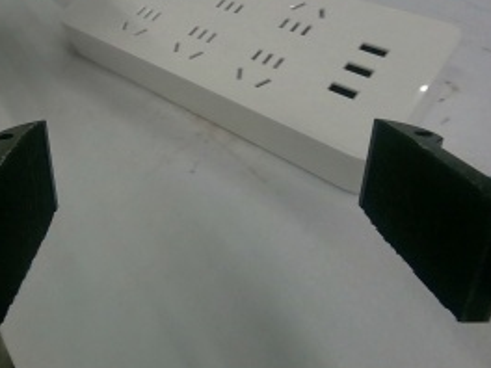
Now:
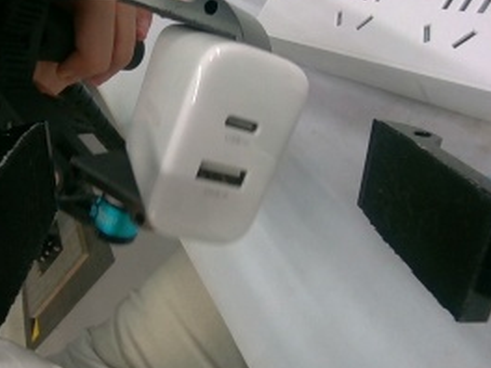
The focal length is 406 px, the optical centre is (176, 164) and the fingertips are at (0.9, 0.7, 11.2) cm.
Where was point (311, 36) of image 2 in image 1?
[102, 32]
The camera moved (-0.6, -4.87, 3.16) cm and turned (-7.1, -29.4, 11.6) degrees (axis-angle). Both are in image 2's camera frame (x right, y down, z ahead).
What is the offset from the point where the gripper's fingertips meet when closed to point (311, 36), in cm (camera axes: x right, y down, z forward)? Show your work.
In image 1: (102, 32)
Lens distortion: small
With the camera's turn undone = (102, 32) rotated by (7.1, 29.4, -11.6) degrees = (283, -34)
Shift in y = -34 - 36 = -70 px
Pixels from centre = -34 - 164 = -198 px
Depth = (focal length * move down - pixels from centre * move ahead) / shift = (406 * (-4.87) - (-198) * 3.16) / (-70) = (-1977.22 - (-625.68)) / (-70) = -1351.54 / (-70) = 19.3 cm
Right of the camera = (x - centre x) * depth / focal length = (311 - 176) * 19.3 / 406 = 6.4 cm
Down from the camera = (y - centre y) * depth / focal length = (36 - 164) * 19.3 / 406 = -6.1 cm
From the fingertips = (right, down, depth) - fingertips = (6.4, -6.1, 19.3) - (0.9, 0.7, 11.2) = (5.5, -6.8, 8.1) cm
Would the fingertips close on that exact spot? no
